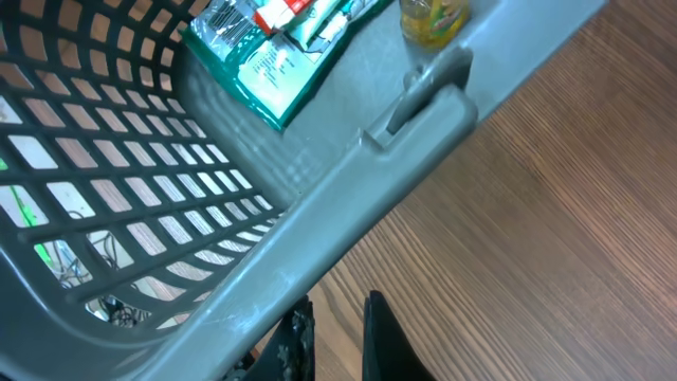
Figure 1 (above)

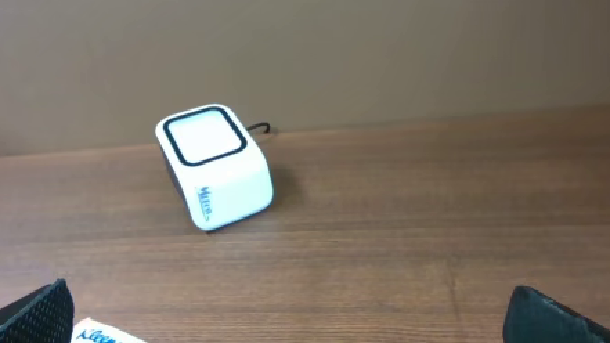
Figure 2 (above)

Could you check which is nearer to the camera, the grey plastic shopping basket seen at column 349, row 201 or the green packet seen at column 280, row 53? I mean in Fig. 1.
The grey plastic shopping basket.
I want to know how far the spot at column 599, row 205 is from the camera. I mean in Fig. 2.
Somewhere near 420 millimetres.
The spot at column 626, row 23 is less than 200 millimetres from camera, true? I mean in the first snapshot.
no
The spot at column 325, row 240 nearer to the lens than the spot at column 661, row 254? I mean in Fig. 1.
yes
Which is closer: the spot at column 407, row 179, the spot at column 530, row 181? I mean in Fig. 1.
the spot at column 407, row 179
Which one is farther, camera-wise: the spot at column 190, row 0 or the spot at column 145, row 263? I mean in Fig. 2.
The spot at column 190, row 0 is further.
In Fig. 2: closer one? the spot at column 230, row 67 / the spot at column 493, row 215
The spot at column 493, row 215, I think.
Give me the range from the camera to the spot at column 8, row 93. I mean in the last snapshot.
That's 634 millimetres.
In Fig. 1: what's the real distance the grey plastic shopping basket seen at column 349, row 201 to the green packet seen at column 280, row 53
Roughly 291 millimetres.
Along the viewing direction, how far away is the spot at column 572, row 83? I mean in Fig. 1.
311 millimetres from the camera.
